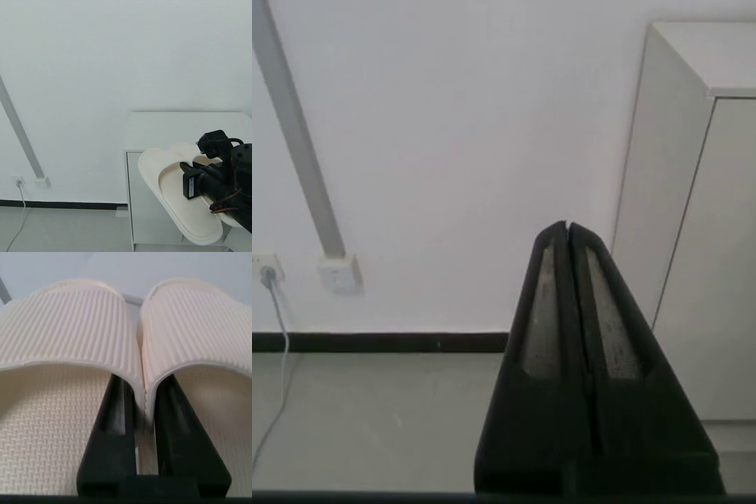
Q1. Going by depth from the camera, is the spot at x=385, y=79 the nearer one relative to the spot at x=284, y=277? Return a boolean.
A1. True

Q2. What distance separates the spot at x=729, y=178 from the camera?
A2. 45.6 centimeters

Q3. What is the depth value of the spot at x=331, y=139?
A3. 72.6 centimeters

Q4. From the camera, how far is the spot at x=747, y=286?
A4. 56.1 centimeters

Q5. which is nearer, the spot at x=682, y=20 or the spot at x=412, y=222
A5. The spot at x=682, y=20

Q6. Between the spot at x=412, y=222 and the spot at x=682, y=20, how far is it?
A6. 52.3 centimeters

